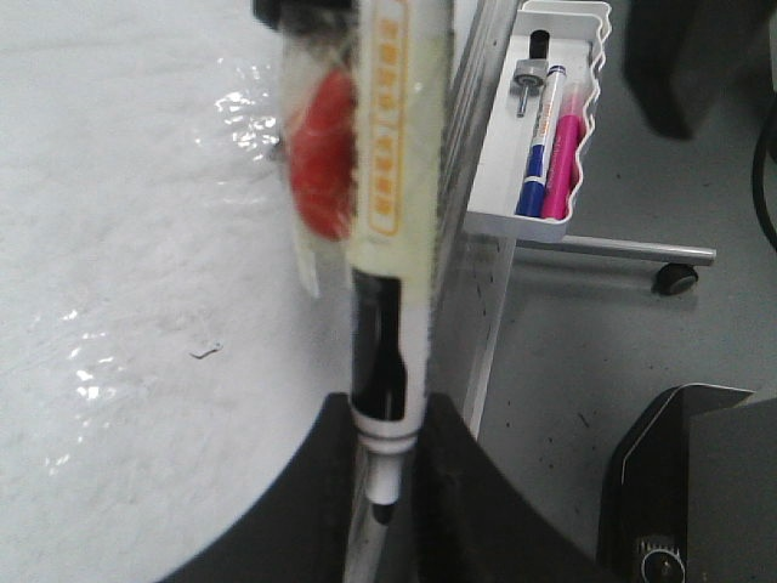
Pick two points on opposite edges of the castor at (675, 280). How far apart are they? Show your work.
Real size ≈ 5.7 cm
Edge pixels: (675, 264), (675, 295)
Size in pixels = 295 - 264 = 31 px
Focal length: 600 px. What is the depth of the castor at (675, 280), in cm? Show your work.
Distance from the camera = focal length * real size / size in pixels = 600 * 5.7 / 31 = 110.3 cm
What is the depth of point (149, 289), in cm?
17.7
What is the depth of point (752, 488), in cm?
62.6
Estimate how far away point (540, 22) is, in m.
0.499
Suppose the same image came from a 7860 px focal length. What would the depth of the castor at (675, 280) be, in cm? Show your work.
Distance from the camera = focal length * real size / size in pixels = 7860 * 5.7 / 31 = 1445.2 cm
